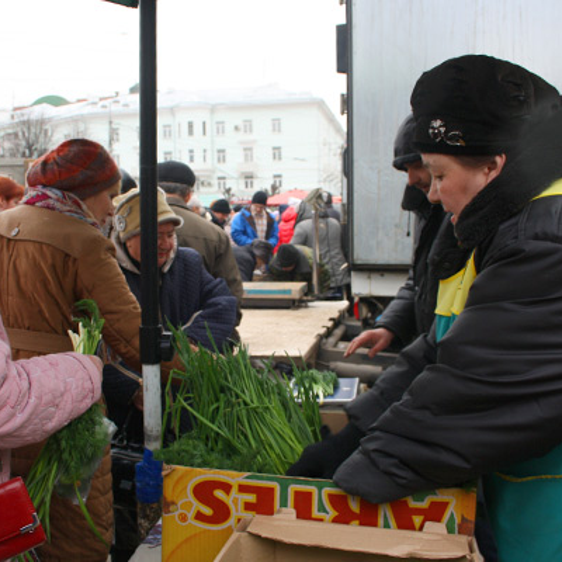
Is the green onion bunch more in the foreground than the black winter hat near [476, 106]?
no
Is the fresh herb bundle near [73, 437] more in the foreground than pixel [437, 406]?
no
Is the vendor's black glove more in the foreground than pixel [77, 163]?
yes
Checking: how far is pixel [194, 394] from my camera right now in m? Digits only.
2.04
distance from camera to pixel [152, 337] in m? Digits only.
2.09
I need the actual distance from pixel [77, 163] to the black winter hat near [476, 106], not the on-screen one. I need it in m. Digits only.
1.12
